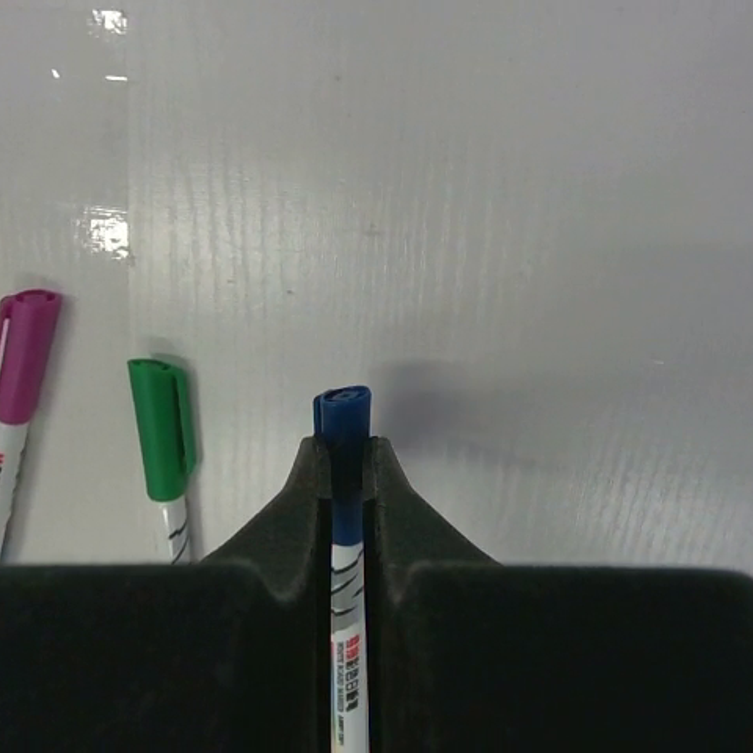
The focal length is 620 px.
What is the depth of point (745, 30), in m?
0.12
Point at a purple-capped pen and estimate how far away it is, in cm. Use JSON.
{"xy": [27, 314], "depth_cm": 17.2}
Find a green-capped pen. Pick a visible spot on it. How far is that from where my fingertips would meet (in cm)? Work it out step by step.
Where the fingertips would meet: at (349, 450), depth ≈ 15.0 cm
Green-capped pen: at (160, 391), depth ≈ 17.0 cm
Ahead = object depth − fingertip depth = 17.0 − 15.0 = 2.0 cm
Right of the fingertips ≈ -5.2 cm
Down from the fingertips ≈ -1.4 cm
Straight-line distance = √(ahead² + right² + down²) = √(2.0² + (-5.2)² + (-1.4)²) = 5.7 cm
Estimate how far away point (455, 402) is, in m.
0.16
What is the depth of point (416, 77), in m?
0.14
